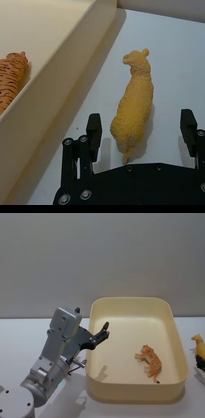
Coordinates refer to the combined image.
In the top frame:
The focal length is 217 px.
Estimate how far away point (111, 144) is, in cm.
20.4
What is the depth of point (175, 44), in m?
0.303
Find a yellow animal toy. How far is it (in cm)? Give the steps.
Pixel: (135, 100)
Opposite edges: (119, 103), (151, 109)
Span in the image = √((151 − 119)² + (109 − 103)²) = 33 px
Actual span ≈ 2.7 cm
Depth = focal length × actual span ÷ span in the image = 217 × 2.7 ÷ 33 = 17.8 cm
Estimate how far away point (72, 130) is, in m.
0.212
